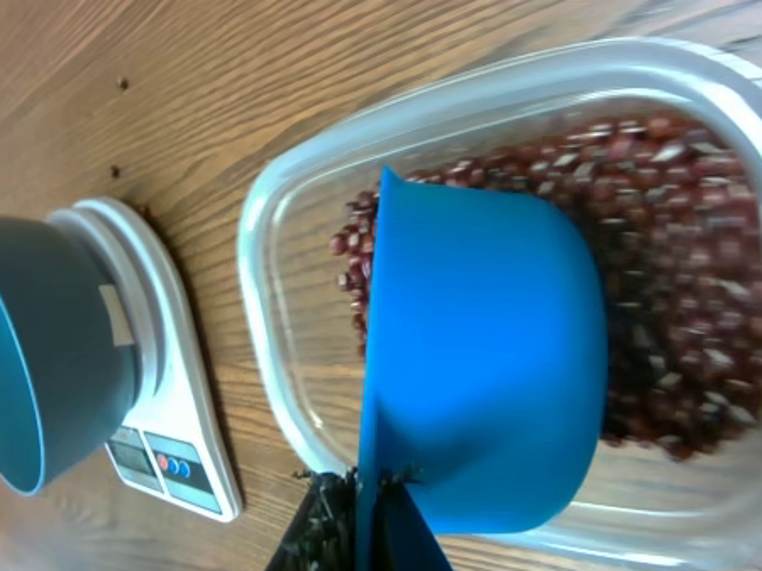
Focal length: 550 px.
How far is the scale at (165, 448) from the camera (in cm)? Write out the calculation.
Actual span: about 21.6 cm
Edges: (100, 199), (182, 507)
Span in pixels = sqrt((182 - 100)^2 + (507 - 199)^2) = 319 px
Depth = focal length * actual span / span in pixels = 550 * 21.6 / 319 = 37.2 cm
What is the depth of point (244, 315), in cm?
31.2
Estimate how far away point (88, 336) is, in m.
0.285
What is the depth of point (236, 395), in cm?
33.7
